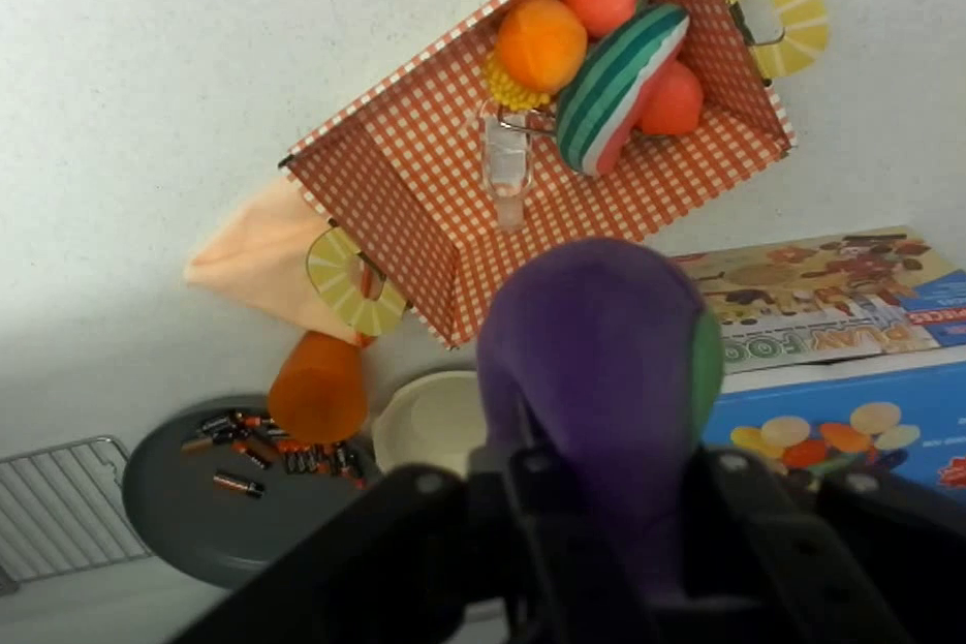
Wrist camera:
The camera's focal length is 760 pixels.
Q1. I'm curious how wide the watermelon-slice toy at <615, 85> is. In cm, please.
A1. 4.1 cm

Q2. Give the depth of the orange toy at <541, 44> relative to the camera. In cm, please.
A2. 45.5 cm

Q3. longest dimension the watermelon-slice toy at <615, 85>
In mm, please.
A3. 113 mm

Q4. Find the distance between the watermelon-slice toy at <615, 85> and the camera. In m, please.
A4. 0.460 m

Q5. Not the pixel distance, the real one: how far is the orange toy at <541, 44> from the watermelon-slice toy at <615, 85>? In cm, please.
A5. 5.1 cm

